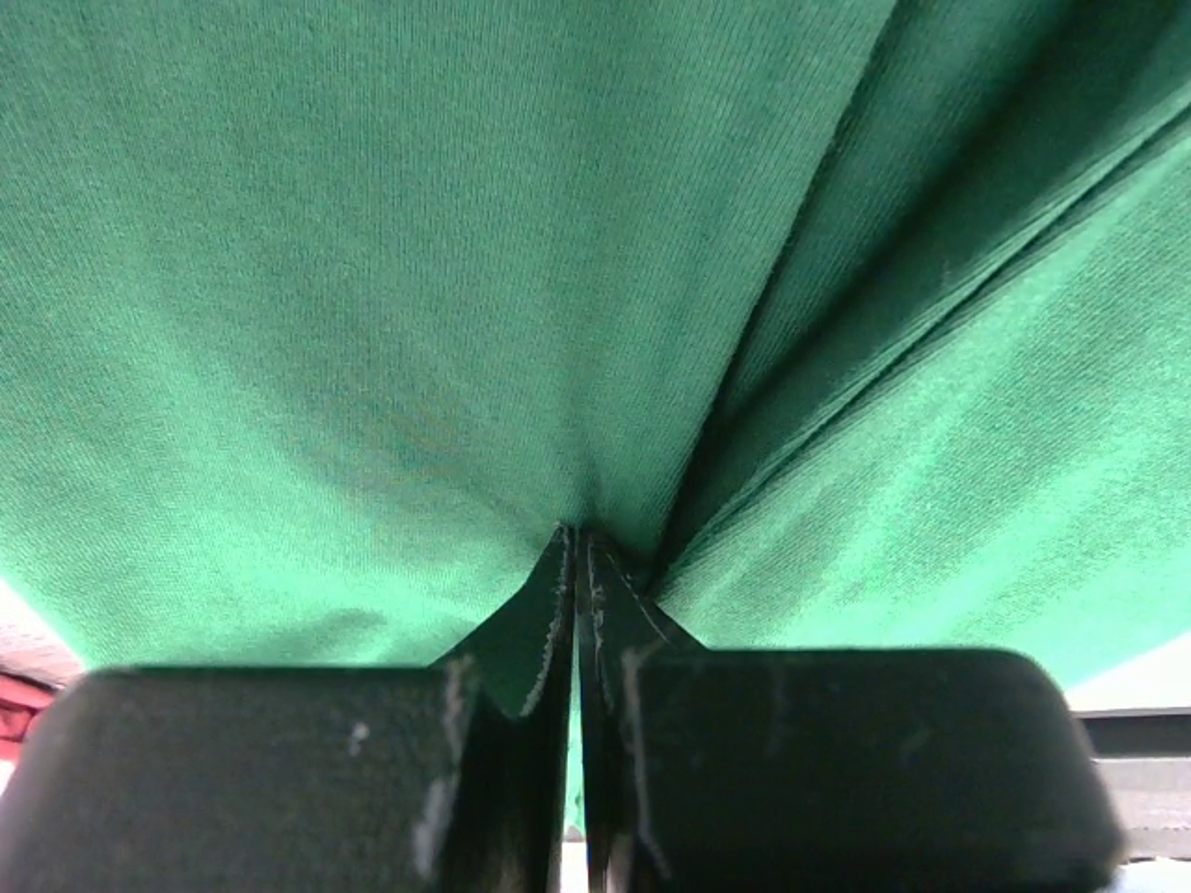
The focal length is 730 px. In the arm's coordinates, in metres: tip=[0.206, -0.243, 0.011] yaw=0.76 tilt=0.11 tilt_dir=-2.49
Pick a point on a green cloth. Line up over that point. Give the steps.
Green cloth: pixel (795, 296)
Going straight down, the gripper lands at: (580, 539)
Offset right in the picture ≈ 0.029 m
Offset up in the picture ≈ 0.067 m
Picture right, in the arm's axes = (cos(yaw), sin(yaw)) = (cos(0.76), sin(0.76)) = (0.725, 0.689)
Picture up, in the arm's axes = (-sin(yaw), cos(yaw)) = (-0.689, 0.725)
Move = offset right × picture right + offset up × picture up = 0.029 × (0.725, 0.689) + 0.067 × (-0.689, 0.725) = (-0.025, 0.069) m
New position = tip + move = (0.206, -0.243) + (-0.025, 0.069) = (0.181, -0.174) m
Distance to move = √((-0.025)² + 0.069²) = 0.073 m
Lined up to begin with (within 0.02 m)? 0.073 ≥ 0.02, so no
